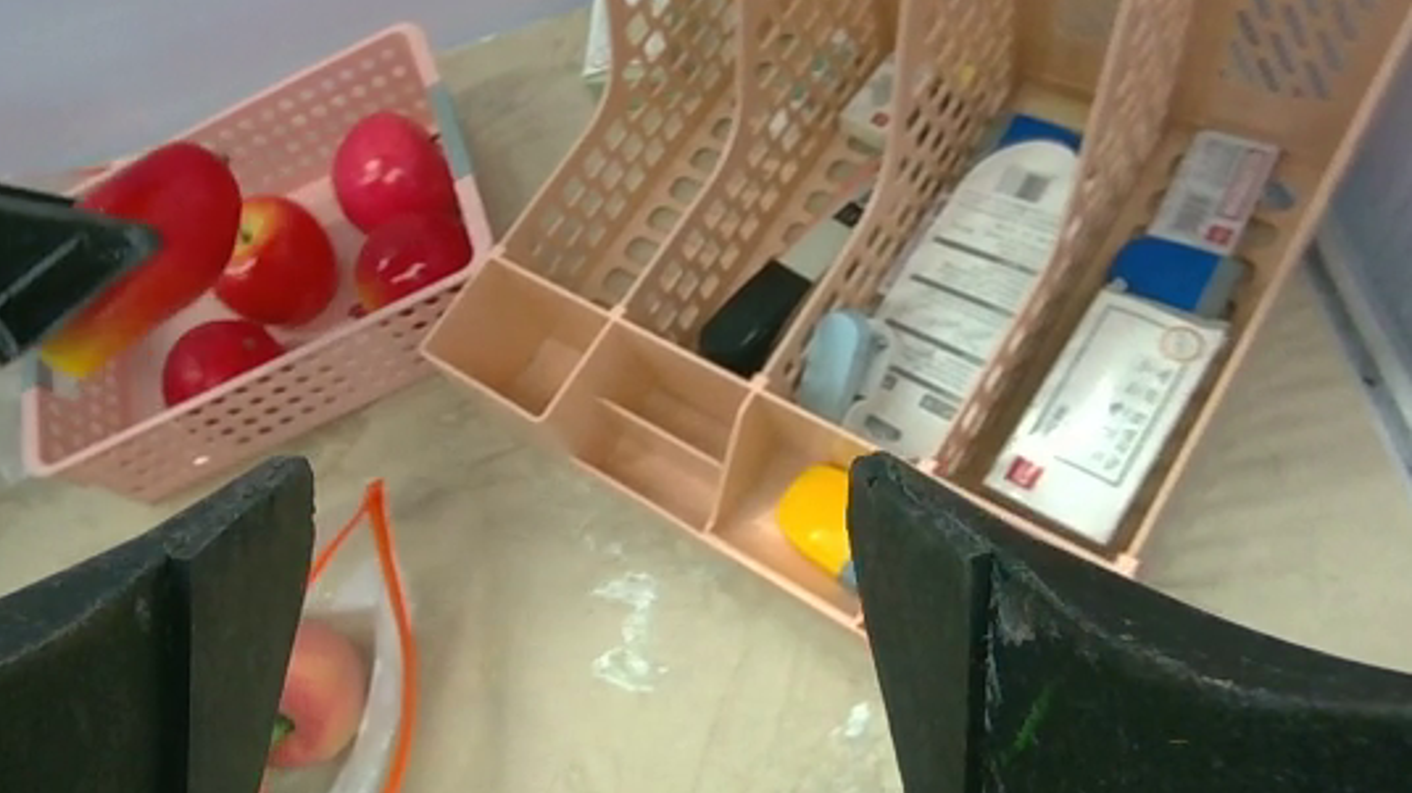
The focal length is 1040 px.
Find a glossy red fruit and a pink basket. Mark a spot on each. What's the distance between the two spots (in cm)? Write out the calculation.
Glossy red fruit: pixel (391, 172), depth ≈ 61.0 cm
Pink basket: pixel (80, 443), depth ≈ 61.4 cm
Gap across the image ≈ 24.6 cm
Depth gap = 61.4 - 61.0 = 0.4 cm
Straight-line distance = √(gap across the image² + depth gap²) = √(24.6² + 0.4²) = 24.6 cm
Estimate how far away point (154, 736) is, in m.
0.10
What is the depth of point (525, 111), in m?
0.69
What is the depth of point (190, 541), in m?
0.11
